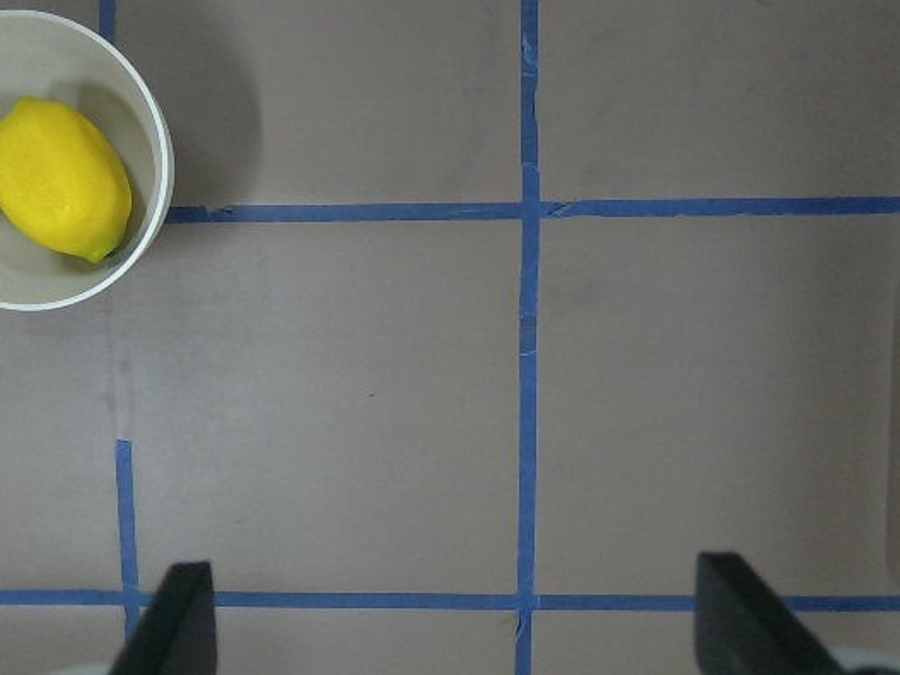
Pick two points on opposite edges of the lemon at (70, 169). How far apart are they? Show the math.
True span ≈ 6.5 cm
Opposite edges: (19, 227), (101, 135)
Span in the image = √((101 - 19)² + (227 - 135)²) = 123 px
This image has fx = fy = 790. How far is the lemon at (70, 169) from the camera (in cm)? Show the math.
Distance = focal length · true span / span in the image = 790 · 6.5 / 123 = 41.7 cm
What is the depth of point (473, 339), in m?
0.470
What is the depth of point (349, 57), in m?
0.455
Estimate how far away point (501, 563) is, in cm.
48.4
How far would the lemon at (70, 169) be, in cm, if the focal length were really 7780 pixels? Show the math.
Distance = focal length · true span / span in the image = 7780 · 6.5 / 123 = 411.1 cm
